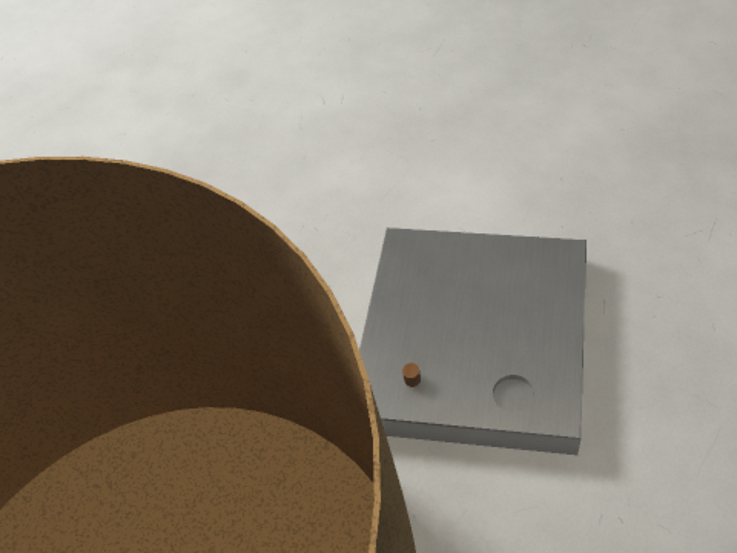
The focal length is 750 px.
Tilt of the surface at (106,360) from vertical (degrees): 2
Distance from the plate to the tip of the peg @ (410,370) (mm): 7
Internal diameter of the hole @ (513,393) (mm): 15
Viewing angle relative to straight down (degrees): 37
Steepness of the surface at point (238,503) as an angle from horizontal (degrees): 0
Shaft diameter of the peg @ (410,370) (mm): 6
